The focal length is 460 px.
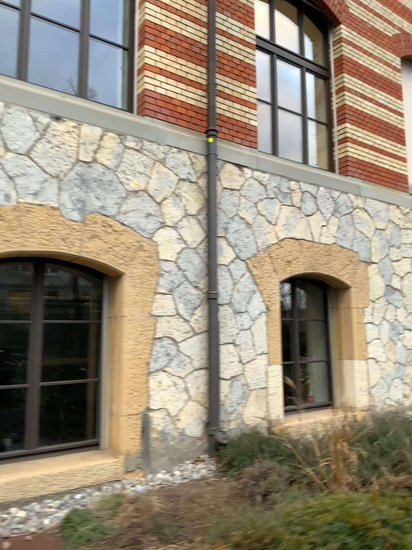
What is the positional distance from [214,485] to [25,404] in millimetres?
1760

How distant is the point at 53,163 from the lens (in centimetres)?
396

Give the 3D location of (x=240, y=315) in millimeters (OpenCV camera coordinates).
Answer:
(385, 512, 4996)

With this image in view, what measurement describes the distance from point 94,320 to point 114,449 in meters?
1.19

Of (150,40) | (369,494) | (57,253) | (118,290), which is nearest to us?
(369,494)

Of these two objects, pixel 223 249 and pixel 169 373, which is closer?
pixel 169 373

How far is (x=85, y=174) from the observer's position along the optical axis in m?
4.13

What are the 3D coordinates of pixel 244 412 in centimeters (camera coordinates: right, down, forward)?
(42, 154, 491)

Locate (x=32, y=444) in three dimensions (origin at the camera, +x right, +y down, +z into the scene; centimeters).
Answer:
(-149, 151, 394)

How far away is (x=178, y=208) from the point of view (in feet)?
15.3

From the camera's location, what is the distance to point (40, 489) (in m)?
3.59

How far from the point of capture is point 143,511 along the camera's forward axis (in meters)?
3.31

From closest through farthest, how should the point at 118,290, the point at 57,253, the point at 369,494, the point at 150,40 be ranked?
the point at 369,494 → the point at 57,253 → the point at 118,290 → the point at 150,40

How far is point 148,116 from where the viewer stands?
4.72 m

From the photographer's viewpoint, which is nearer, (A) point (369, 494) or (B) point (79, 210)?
(A) point (369, 494)

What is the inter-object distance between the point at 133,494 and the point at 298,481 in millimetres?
1315

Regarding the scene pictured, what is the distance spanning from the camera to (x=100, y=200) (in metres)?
4.18

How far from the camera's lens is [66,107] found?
13.4 ft

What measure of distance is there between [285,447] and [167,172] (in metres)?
2.81

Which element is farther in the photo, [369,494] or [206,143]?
[206,143]

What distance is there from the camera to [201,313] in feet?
15.3

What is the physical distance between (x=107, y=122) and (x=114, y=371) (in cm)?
234

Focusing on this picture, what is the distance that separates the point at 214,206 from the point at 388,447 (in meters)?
2.77
